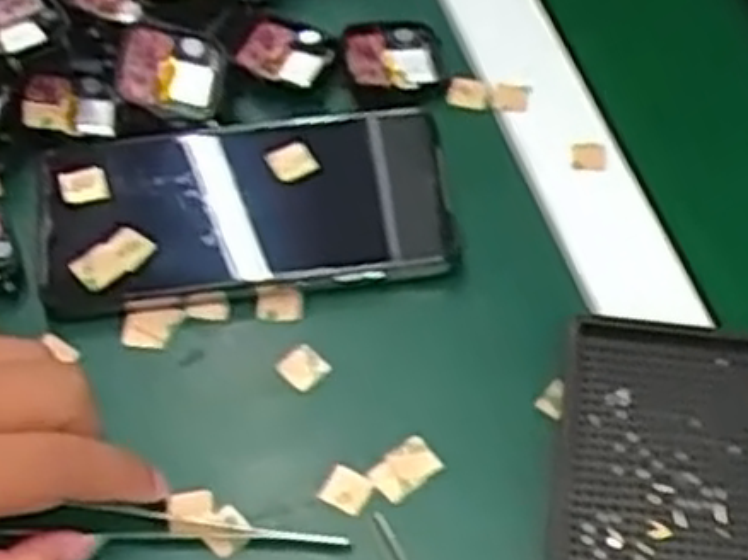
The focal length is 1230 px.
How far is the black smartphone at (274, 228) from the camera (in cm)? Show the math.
Opposite edges: (39, 236), (444, 188)
True size across the line of sight ~ 16.3 cm
Apparent size = sqrt((444 - 39)**2 + (236 - 188)**2) = 408 px
Depth = focal length * true size / apparent size = 1230 * 16.3 / 408 = 49.1 cm
